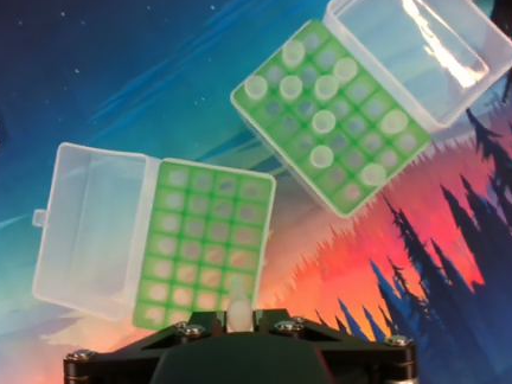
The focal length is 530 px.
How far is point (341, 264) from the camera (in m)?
0.515
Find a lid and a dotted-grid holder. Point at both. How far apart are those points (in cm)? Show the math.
Lid: at (94, 219), depth ~ 52.4 cm
Dotted-grid holder: at (333, 123), depth ~ 37.0 cm
Offset across the image ~ 22.3 cm
Depth offset = 52.4 - 37.0 = 15.4 cm
Total distance = sqrt(offset across the image**2 + depth offset**2) = sqrt(22.3**2 + 15.4**2) = 27.1 cm
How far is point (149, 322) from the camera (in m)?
0.388
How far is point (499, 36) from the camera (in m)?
0.407
